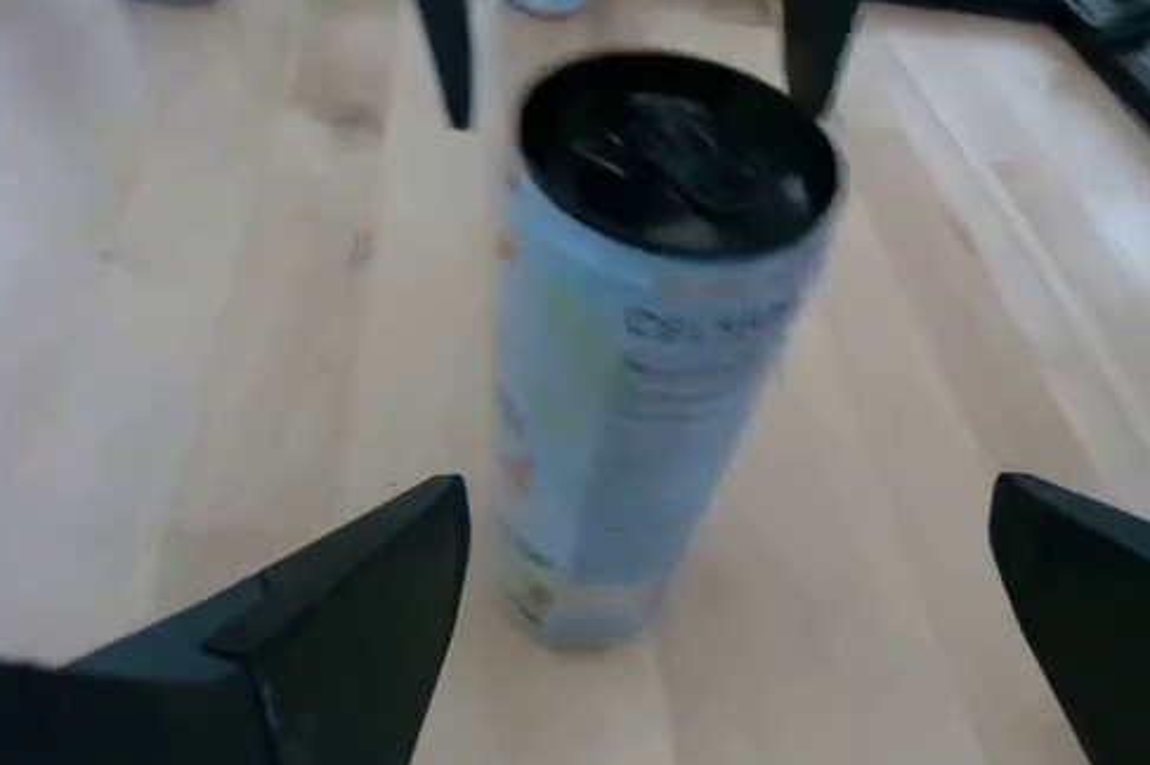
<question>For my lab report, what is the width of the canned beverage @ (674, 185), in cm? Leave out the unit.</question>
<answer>5.0</answer>
